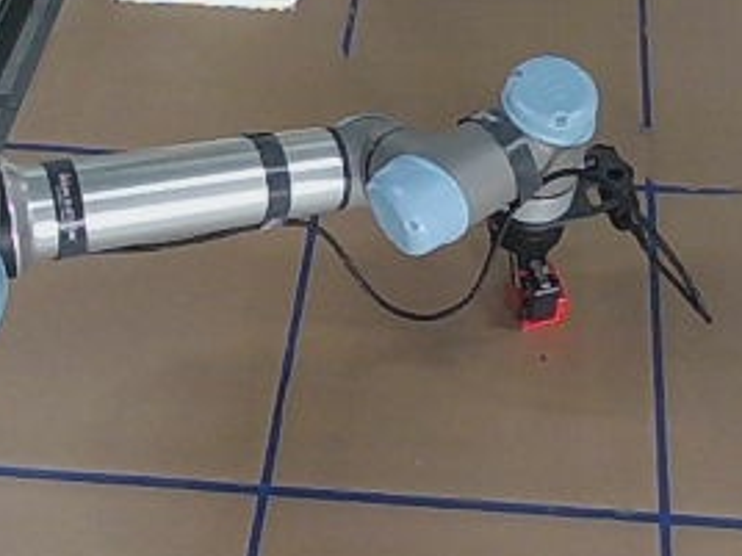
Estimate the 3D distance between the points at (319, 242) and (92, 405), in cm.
30.3
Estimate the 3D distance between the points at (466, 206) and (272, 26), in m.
0.704
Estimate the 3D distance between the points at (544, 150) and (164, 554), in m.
0.546
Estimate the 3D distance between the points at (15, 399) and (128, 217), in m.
0.417
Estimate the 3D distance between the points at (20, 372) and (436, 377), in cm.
44.7
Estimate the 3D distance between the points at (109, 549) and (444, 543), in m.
0.324
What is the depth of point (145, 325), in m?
1.133
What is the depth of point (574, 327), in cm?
112.7
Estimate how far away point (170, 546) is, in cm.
99.1
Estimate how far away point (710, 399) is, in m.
1.081
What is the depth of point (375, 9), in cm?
140.9
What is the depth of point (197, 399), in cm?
107.9
